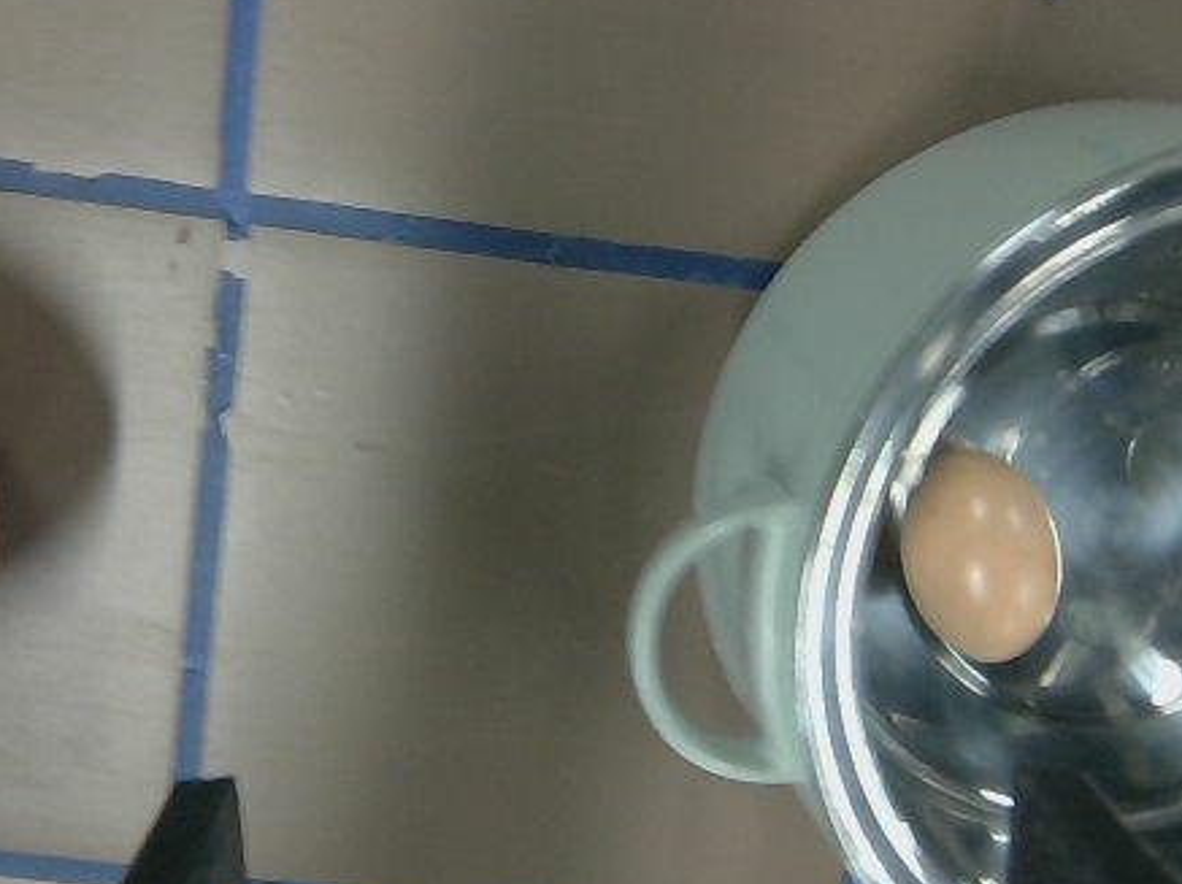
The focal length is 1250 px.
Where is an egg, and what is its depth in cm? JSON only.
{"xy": [983, 566], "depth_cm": 35.2}
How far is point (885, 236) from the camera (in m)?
0.345
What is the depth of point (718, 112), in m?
0.403
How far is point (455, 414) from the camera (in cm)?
41.8
